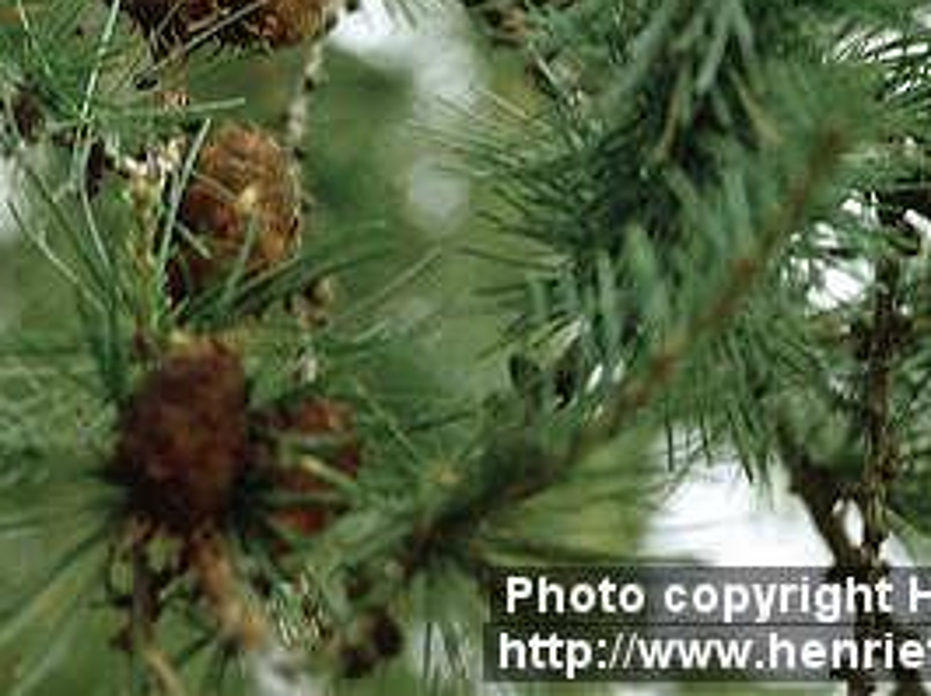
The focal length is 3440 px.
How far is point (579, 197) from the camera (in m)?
0.484
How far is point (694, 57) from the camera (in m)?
0.468
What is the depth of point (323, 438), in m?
0.452
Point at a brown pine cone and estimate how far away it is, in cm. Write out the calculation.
Location: (187, 438)
Edge pixels: (166, 529), (208, 341)
Size in pixels = √((208 − 166)² + (529 − 341)²) = 193 px
Real size ≈ 2.5 cm
Distance = focal length × real size / size in pixels = 3440 × 2.5 / 193 = 44.6 cm
